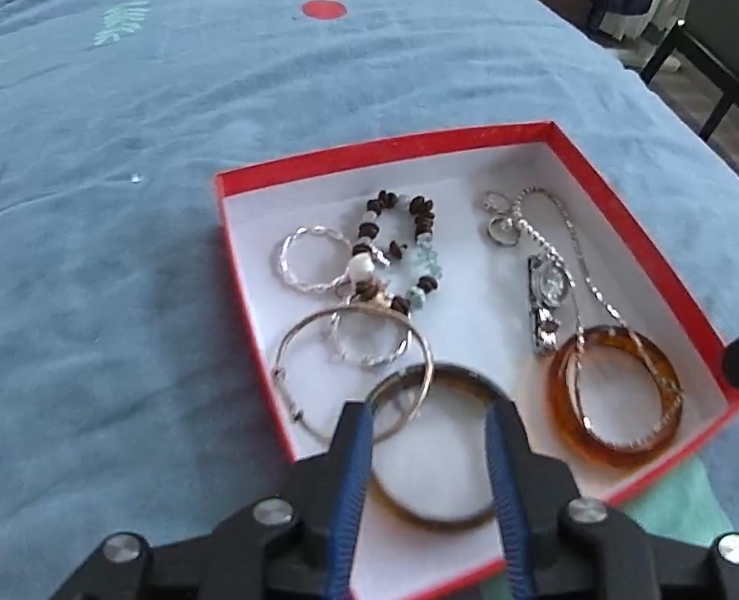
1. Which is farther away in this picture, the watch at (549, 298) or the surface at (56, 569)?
The watch at (549, 298)
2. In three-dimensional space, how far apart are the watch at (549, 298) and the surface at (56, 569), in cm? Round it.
27 cm
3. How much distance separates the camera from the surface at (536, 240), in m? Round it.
0.26 m
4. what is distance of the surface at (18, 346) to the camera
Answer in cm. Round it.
21 cm
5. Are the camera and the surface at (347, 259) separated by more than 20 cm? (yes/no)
Yes
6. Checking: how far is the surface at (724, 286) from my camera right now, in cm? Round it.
27 cm
